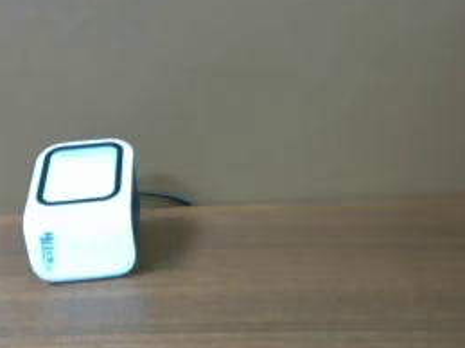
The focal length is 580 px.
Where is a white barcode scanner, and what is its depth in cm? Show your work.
Pixel: (81, 208)
Opposite edges: (24, 215), (137, 206)
Size in the image = sqrt((137 - 24)^2 + (215 - 206)^2) = 113 px
Actual size: about 9.3 cm
Depth = focal length * actual size / size in the image = 580 * 9.3 / 113 = 47.7 cm
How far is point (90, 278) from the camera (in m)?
0.502
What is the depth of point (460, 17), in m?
0.539
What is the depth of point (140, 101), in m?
0.580
